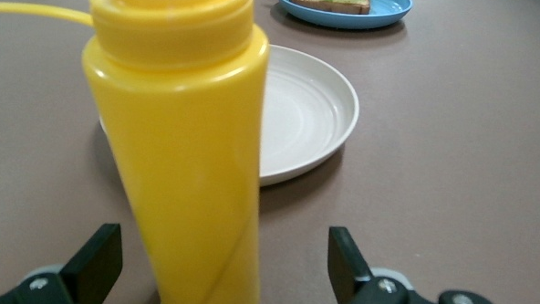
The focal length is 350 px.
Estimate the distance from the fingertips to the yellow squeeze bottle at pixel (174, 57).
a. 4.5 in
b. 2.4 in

a

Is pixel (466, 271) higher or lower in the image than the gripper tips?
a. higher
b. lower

b

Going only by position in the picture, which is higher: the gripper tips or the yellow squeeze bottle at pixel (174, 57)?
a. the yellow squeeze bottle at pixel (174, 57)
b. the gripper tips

a

